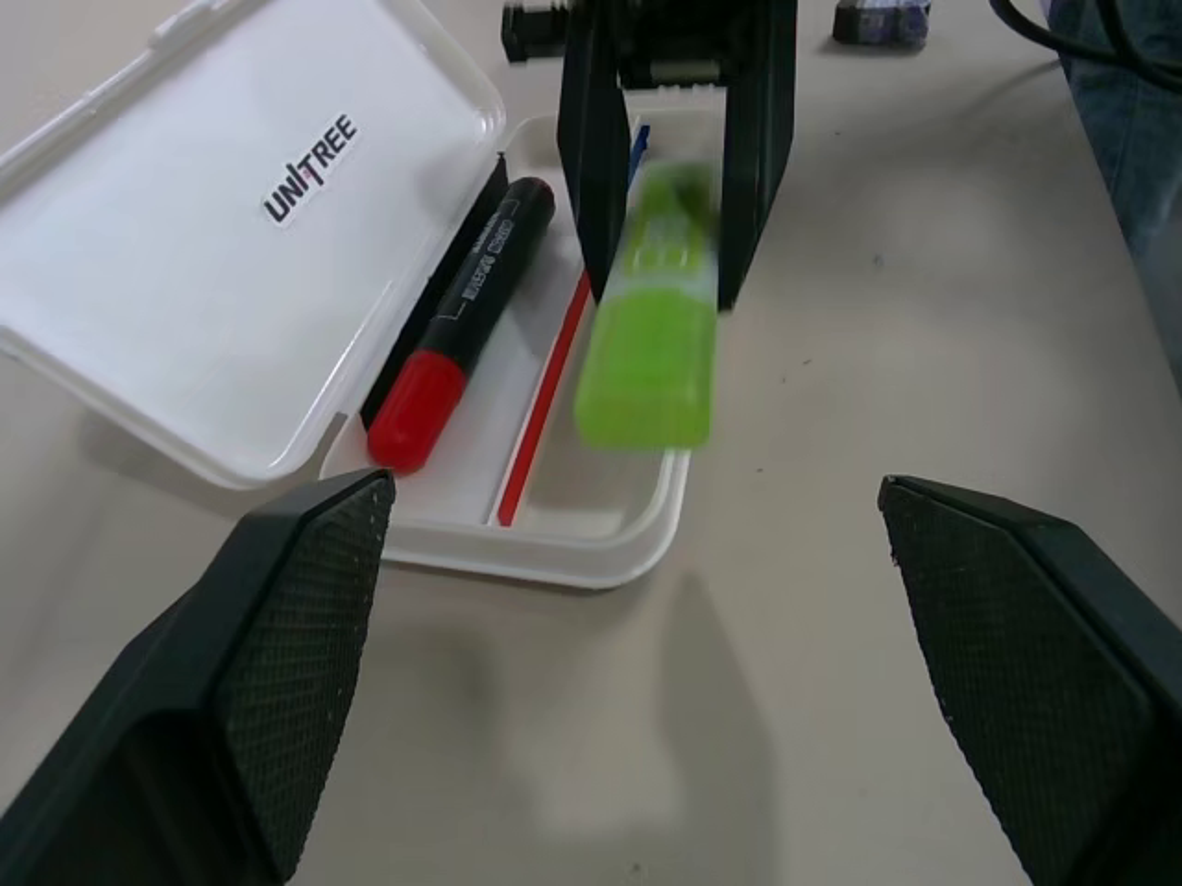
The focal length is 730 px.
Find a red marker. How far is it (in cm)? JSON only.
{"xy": [464, 323], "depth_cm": 20.4}
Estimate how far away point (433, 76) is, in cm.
26.7
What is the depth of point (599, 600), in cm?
16.8
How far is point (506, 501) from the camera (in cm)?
18.3
